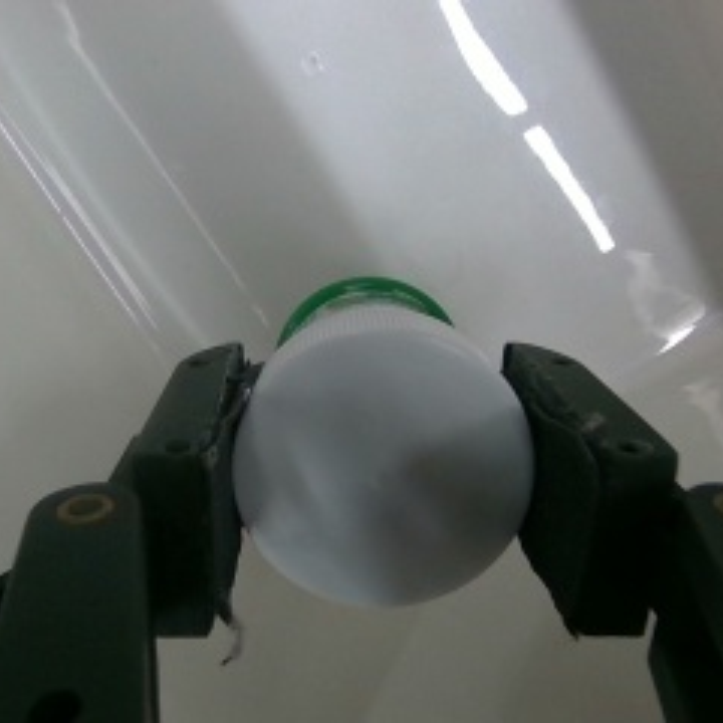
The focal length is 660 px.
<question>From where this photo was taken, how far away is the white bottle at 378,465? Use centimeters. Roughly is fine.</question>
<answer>roughly 8 centimeters</answer>
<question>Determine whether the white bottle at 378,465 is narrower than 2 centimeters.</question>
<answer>no</answer>
